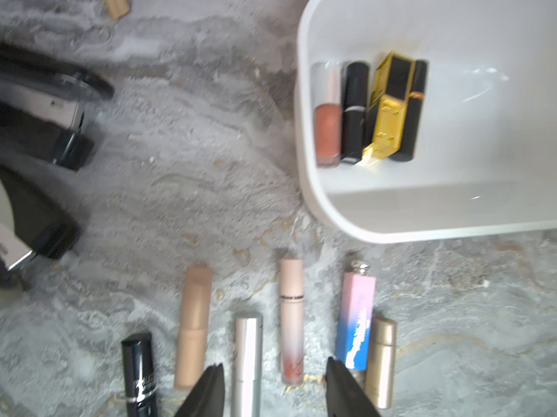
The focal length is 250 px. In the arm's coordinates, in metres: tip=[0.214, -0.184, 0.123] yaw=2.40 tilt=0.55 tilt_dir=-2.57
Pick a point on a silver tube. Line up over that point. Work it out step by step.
Silver tube: at (247, 353)
Spot straight below the gripper: (253, 306)
Gap right in the image ~ -0.006 m
Gap up in the image ~ -0.027 m
Image right, in the arm's axes = (cos(yaw), sin(yaw)) = (cos(2.40), sin(2.40)) = (-0.737, 0.675)
Image up, in the arm's axes = (-sin(yaw), cos(yaw)) = (-0.675, -0.737)
Move = gap right * image right + gap up * image up = -0.006 * (-0.737, 0.675) + (-0.027) * (-0.675, -0.737) = (0.023, 0.016) m
New position = tip + move = (0.214, -0.184) + (0.023, 0.016) = (0.237, -0.168) m
Distance to move = sqrt(0.023**2 + 0.016**2) = 0.028 m
Lined up to begin with (within 0.02 m)? 0.028 >= 0.02, so no
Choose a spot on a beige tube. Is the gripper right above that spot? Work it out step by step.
Beige tube: at (197, 289)
Spot straight below the gripper: (253, 306)
Gap right in the image ~ -0.043 m
Gap up in the image ~ 0.015 m
Image right, in the arm's axes = (cos(yaw), sin(yaw)) = (cos(2.40), sin(2.40)) = (-0.737, 0.675)
Image up, in the arm's axes = (-sin(yaw), cos(yaw)) = (-0.675, -0.737)
Move = gap right * image right + gap up * image up = -0.043 * (-0.737, 0.675) + 0.015 * (-0.675, -0.737) = (0.022, -0.040) m
New position = tip + move = (0.214, -0.184) + (0.022, -0.040) = (0.236, -0.224) m
Distance to move = sqrt(0.022**2 + (-0.040)**2) = 0.046 m
Lined up (within 0.02 m)? 0.046 >= 0.02, so no
